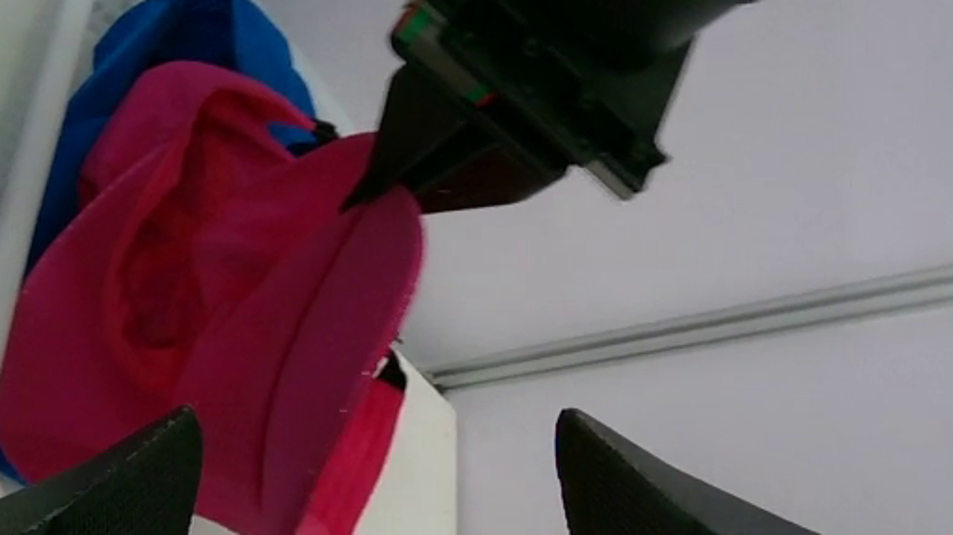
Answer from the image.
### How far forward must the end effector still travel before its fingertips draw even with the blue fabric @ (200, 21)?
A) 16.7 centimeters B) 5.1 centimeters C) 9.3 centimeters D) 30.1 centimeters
D

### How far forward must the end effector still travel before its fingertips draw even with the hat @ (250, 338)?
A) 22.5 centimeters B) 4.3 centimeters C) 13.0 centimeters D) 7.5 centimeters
D

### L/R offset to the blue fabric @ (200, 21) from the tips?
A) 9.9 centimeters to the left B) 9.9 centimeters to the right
A

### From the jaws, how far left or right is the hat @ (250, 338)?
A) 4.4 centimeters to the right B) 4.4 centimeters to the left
B

